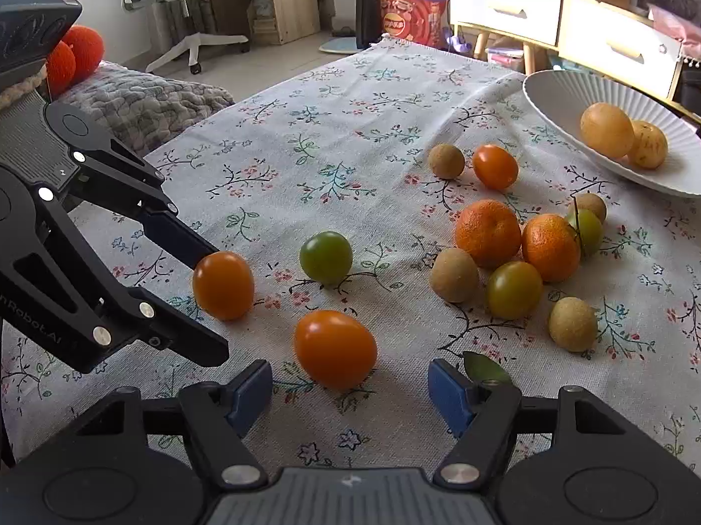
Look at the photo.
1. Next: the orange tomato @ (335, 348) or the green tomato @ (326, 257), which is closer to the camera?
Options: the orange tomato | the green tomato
the orange tomato
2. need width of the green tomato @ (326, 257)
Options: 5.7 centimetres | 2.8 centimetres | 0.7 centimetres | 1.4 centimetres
2.8 centimetres
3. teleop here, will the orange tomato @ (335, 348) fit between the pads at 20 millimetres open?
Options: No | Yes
No
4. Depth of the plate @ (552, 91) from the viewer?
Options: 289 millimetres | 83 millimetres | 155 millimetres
289 millimetres
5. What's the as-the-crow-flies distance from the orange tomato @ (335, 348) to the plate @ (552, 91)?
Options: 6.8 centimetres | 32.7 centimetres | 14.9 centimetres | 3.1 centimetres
32.7 centimetres
